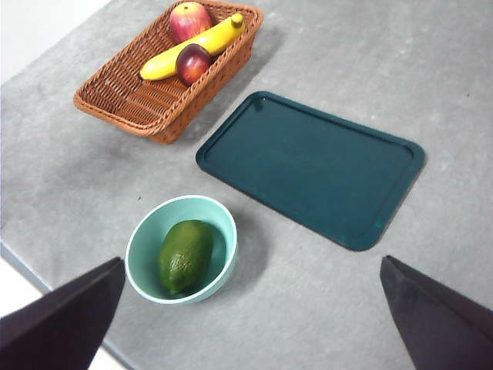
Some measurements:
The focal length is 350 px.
Of the two objects the dark tray at (x=312, y=165) and the avocado, which is at the greater distance from the gripper's fingertips?

The dark tray.

Using the dark tray at (x=312, y=165) as the origin, is the pale teal bowl at (x=142, y=232) up or down along the image's vertical axis?

Down.

Keeping the dark tray at (x=312, y=165) where it is, which way must the pale teal bowl at (x=142, y=232) be moved to reach it, right or left?

Right.

